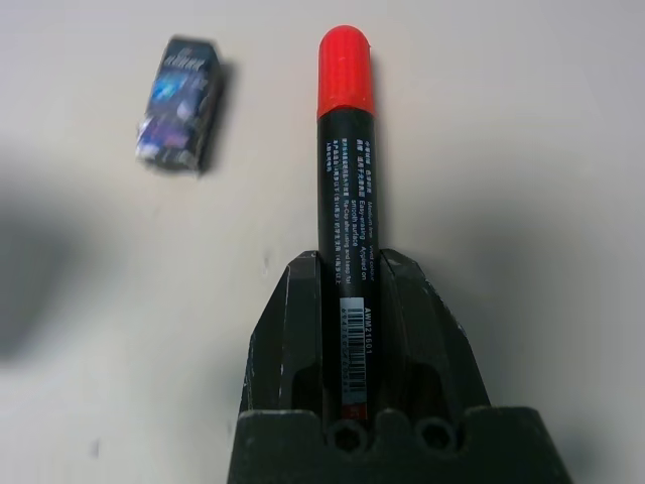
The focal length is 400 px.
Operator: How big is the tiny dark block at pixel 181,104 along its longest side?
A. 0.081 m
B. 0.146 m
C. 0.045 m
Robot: C. 0.045 m
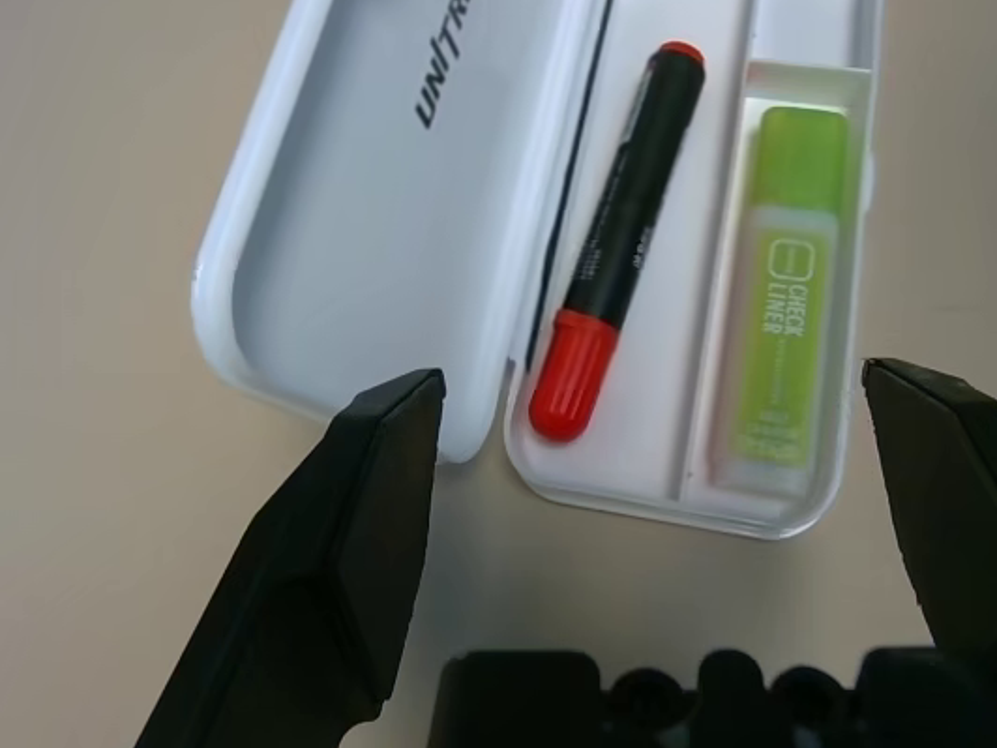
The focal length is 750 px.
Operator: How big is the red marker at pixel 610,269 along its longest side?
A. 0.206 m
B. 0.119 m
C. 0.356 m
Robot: B. 0.119 m
